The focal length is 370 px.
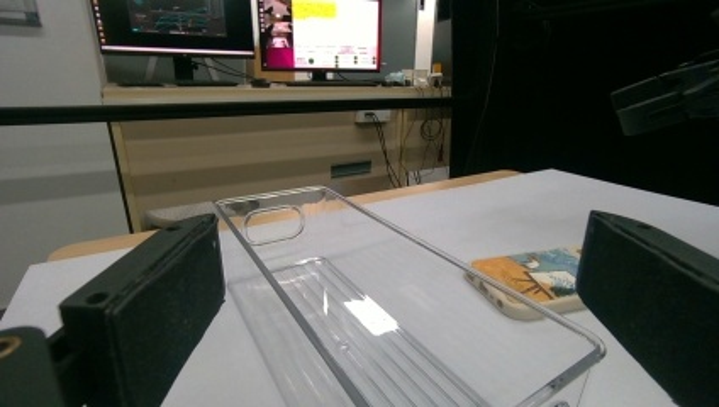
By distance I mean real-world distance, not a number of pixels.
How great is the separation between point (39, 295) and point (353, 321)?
259 millimetres

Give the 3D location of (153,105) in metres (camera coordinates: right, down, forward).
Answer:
(-0.554, -0.260, 0.976)

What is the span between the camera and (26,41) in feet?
3.313

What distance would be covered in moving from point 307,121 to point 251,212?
4.241 feet

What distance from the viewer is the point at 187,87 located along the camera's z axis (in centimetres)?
144.2

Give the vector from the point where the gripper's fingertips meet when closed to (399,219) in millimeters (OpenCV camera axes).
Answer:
(40, 13, 357)

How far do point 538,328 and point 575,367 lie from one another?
0.068 meters

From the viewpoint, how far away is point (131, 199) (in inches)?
50.77

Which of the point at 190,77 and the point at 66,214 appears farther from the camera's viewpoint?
the point at 190,77

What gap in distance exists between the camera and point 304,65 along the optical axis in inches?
71.05

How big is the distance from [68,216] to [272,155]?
712 millimetres

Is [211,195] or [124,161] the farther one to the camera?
[211,195]

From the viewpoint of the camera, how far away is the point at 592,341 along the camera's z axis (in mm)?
133

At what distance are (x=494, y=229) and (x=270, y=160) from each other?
121.7 cm

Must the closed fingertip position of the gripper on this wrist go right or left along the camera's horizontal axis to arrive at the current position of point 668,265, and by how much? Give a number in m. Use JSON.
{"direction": "right", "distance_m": 0.050}

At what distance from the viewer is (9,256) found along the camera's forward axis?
1.133m

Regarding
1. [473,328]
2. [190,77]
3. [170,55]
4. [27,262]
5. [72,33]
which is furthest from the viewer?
[190,77]

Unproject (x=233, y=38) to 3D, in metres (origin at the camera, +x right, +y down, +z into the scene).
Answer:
(-0.574, -0.743, 1.646)

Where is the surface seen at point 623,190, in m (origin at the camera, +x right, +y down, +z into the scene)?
(0.419, -0.020, 0.583)

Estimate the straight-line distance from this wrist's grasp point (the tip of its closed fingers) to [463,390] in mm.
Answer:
150

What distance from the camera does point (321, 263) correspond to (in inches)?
13.70

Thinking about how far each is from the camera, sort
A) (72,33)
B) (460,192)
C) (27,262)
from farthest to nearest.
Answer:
(27,262), (72,33), (460,192)

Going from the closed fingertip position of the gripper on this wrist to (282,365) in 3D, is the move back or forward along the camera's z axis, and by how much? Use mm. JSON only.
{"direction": "forward", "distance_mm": 110}

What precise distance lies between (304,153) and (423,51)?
257.3 cm

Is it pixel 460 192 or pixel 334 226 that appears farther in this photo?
pixel 460 192

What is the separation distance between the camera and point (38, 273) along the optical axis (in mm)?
329

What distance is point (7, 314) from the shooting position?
278mm
